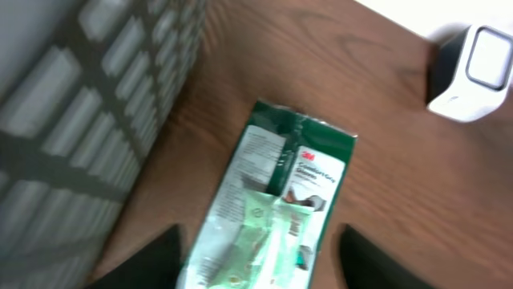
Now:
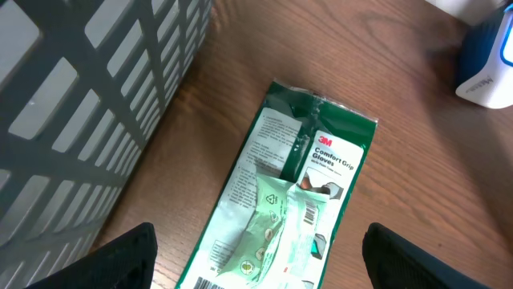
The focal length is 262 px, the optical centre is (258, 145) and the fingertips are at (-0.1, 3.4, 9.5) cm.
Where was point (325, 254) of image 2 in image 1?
[311, 265]
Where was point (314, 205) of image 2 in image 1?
[299, 217]
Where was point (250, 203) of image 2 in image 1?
[237, 217]
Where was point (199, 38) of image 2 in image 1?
[191, 60]
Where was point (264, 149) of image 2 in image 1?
[250, 165]
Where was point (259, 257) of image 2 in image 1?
[247, 270]
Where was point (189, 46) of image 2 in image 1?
[183, 68]
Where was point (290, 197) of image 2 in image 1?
[275, 211]
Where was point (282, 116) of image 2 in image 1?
[267, 132]
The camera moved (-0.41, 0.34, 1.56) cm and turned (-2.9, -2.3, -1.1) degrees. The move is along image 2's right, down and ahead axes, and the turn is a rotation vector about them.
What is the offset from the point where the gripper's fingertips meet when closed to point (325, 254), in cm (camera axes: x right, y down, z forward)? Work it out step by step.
Same point in image 1: (311, 265)
Lens distortion: small
With the camera's turn undone = (311, 265) rotated by (2.9, 2.3, 1.1) degrees = (319, 251)
Shift in x = 319 - 325 = -6 px, too small to triangulate
Depth by eye ≈ 27.5 cm
Right of the camera = (x - centre x) * depth / focal length = (325 - 258) * 27.5 / 262 = 7.0 cm
Down from the camera = (y - centre y) * depth / focal length = (254 - 145) * 27.5 / 262 = 11.4 cm
Offset = (right, down, depth) - fingertips = (7.0, 11.4, 27.5) - (-0.1, 3.4, 9.5) = (7.1, 8.0, 18.0) cm
Between the fingers? no
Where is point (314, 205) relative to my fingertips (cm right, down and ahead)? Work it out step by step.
Same point in image 1: (299, 217)
Lens distortion: small
With the camera's turn undone = (299, 217) rotated by (2.9, 2.3, 1.1) degrees = (308, 204)
Shift in x = 308 - 314 = -6 px, too small to triangulate
Depth by eye ≈ 26.7 cm
Right of the camera = (x - centre x) * depth / focal length = (314 - 258) * 26.7 / 262 = 5.7 cm
Down from the camera = (y - centre y) * depth / focal length = (205 - 145) * 26.7 / 262 = 6.1 cm
Offset = (right, down, depth) - fingertips = (5.7, 6.1, 26.7) - (-0.1, 3.4, 9.5) = (5.8, 2.7, 17.2) cm
Between the fingers? no
